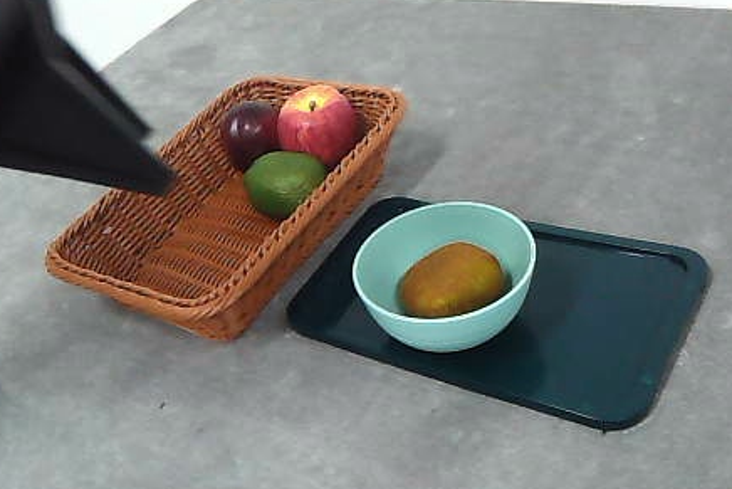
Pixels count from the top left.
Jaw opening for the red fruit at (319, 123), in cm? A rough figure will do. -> Something like 7 cm.
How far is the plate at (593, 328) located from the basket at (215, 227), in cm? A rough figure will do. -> Somewhere around 33 cm.
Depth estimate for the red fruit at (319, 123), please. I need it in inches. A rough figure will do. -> About 25 in from the camera.
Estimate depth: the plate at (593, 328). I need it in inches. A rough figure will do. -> Approximately 20 in.
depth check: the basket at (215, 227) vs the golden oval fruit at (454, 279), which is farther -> It would be the basket.
